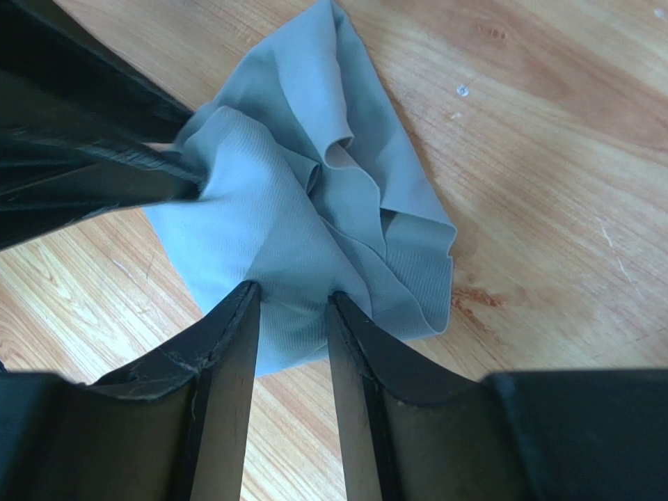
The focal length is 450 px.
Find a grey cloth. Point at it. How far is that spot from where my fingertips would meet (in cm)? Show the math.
Where the fingertips would meet: at (294, 300), depth: about 14.9 cm
Grey cloth: at (316, 220), depth: about 13.4 cm
Ahead = object depth - fingertip depth = 13.4 - 14.9 = -1.5 cm
Right of the fingertips: about 0.7 cm
Down from the fingertips: about -2.6 cm
Straight-line distance = sqrt(ahead^2 + right^2 + down^2) = sqrt((-1.5)^2 + 0.7^2 + (-2.6)^2) = 3.1 cm
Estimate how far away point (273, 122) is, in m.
0.142
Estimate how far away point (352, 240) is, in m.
0.140
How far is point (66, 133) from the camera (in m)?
0.102
